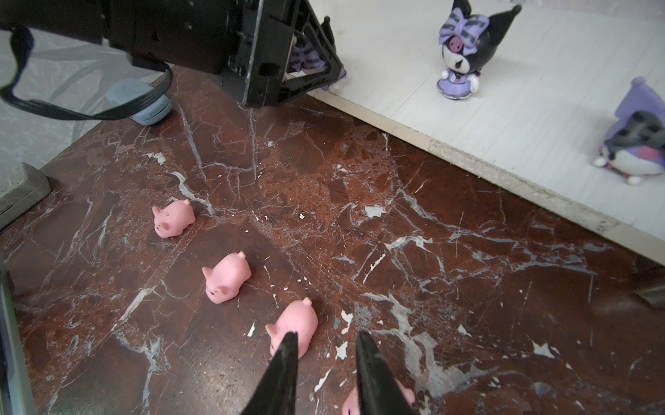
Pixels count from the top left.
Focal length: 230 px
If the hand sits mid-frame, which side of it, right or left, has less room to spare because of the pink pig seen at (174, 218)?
Left.

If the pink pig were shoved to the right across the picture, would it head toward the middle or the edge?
The middle.

